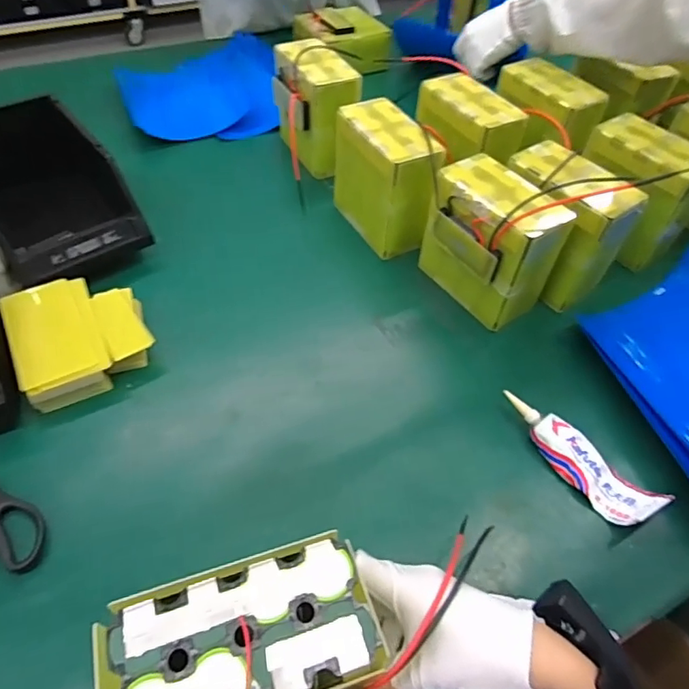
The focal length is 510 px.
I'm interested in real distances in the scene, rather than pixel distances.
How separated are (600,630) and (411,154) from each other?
0.489 meters

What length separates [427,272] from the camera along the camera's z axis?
672 millimetres

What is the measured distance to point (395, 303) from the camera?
0.633 meters

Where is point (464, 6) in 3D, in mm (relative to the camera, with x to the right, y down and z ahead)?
(251, -706, 1064)

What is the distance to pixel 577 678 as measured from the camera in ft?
1.010

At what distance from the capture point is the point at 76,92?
1.024 m

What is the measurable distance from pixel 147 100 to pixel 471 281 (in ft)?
2.109

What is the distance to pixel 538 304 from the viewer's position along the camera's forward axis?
0.653m

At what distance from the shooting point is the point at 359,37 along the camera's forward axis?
0.994m

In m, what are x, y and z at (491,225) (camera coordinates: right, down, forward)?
(0.155, -0.125, 0.536)

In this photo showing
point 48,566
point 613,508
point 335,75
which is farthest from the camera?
point 335,75

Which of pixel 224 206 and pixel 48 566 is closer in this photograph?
pixel 48 566

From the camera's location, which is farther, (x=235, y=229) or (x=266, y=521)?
(x=235, y=229)

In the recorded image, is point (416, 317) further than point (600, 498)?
Yes

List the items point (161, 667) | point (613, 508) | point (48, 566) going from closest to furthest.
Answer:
point (161, 667), point (48, 566), point (613, 508)

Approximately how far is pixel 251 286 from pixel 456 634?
17.40 inches

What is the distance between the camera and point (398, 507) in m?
0.458

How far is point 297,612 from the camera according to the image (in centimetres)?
28.3

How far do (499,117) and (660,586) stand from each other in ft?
1.807

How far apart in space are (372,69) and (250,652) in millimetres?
1071

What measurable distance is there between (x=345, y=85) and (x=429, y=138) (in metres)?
0.173

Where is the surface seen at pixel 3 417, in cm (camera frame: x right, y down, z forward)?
(-34.0, 7.2, 50.8)

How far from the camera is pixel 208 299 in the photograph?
0.618 meters
